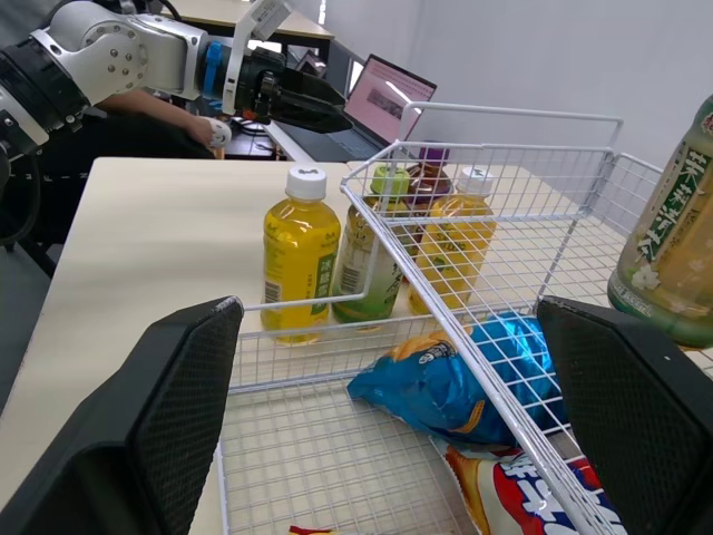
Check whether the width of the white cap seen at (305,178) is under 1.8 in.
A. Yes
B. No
A.
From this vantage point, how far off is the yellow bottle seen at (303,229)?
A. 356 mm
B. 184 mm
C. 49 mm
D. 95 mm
A.
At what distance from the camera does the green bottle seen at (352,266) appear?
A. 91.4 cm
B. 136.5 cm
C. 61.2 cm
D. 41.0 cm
D.
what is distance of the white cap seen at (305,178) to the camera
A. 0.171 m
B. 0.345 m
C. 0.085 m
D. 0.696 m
B.
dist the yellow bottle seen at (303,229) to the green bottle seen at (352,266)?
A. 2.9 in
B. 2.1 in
A.
